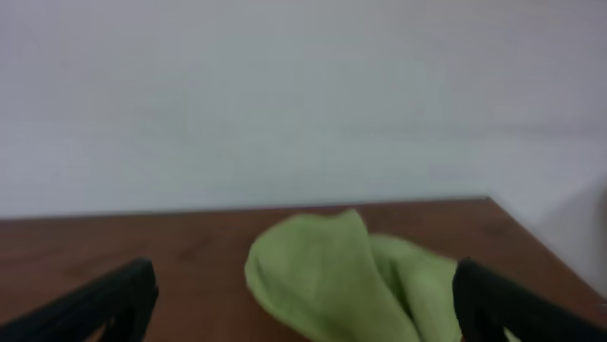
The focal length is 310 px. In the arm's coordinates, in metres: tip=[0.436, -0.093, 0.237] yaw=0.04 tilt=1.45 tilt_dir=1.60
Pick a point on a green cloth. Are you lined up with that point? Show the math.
Green cloth: pixel (318, 271)
Spot straight below the gripper: below the image
Offset right in the image ≈ 0.026 m
Offset up in the image ≈ 0.173 m
Image right, in the arm's axes = (cos(yaw), sin(yaw)) = (cos(0.04), sin(0.04)) = (0.999, 0.040)
Image up, in the arm's axes = (-sin(yaw), cos(yaw)) = (-0.040, 0.999)
Move = offset right * image right + offset up * image up = 0.026 * (0.999, 0.040) + 0.173 * (-0.040, 0.999) = (0.019, 0.174) m
Goal = tip + move = (0.436, -0.093) + (0.019, 0.174) = (0.455, 0.081) m
Length of the move = sqrt(0.019^2 + 0.174^2) = 0.175 m
Lined up (within 0.02 m)? 0.175 >= 0.02, so no
